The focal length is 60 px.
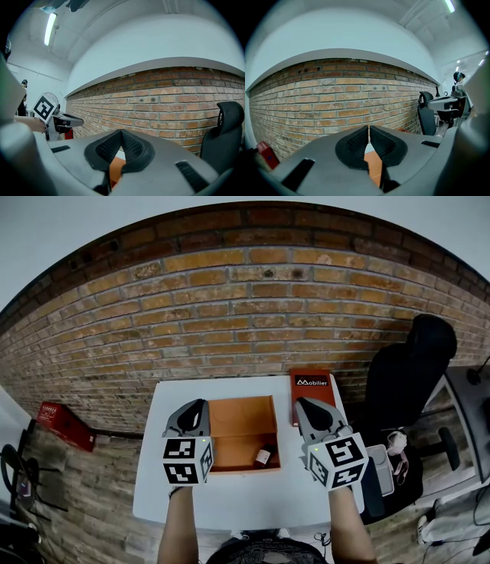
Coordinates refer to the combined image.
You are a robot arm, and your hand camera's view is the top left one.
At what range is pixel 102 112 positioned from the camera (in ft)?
1.967

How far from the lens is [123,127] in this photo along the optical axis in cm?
44.7

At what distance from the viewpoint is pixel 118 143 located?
0.314ft

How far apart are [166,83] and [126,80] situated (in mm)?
332

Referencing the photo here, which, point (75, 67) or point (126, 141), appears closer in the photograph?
point (126, 141)

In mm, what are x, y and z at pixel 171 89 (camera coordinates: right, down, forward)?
(329, -62, 322)

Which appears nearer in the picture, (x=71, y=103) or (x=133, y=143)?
(x=133, y=143)

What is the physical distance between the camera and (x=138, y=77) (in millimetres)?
466

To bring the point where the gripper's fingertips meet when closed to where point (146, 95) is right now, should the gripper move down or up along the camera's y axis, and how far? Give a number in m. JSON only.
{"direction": "up", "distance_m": 0.078}

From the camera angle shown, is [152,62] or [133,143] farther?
[152,62]

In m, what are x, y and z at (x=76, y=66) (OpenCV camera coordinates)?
(-1.352, -0.937, 1.313)

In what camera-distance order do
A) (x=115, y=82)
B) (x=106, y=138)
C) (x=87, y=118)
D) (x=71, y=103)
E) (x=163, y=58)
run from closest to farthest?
(x=106, y=138) < (x=163, y=58) < (x=115, y=82) < (x=87, y=118) < (x=71, y=103)

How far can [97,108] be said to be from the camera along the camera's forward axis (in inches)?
25.62

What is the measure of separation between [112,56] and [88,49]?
4.224ft

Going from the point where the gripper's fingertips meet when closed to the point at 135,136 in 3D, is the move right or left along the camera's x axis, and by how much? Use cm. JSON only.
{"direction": "right", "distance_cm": 2.7}

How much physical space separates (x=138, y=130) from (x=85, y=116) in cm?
79.5

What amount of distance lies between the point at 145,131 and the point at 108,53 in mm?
800

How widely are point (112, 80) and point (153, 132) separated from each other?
612 millimetres

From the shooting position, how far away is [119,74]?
1.542 feet

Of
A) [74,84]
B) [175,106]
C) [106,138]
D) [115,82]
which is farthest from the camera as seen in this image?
[74,84]

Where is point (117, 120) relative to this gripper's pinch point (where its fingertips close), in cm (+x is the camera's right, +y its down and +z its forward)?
(-3.6, 13.4, 37.9)

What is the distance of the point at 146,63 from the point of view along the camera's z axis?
323 millimetres

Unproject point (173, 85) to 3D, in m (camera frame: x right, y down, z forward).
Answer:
(0.349, -0.089, 0.317)

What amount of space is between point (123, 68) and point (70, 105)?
183.6 cm

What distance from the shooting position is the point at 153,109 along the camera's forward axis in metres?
0.363

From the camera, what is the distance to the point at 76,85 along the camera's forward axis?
907mm

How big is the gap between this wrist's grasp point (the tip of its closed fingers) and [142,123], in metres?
0.334
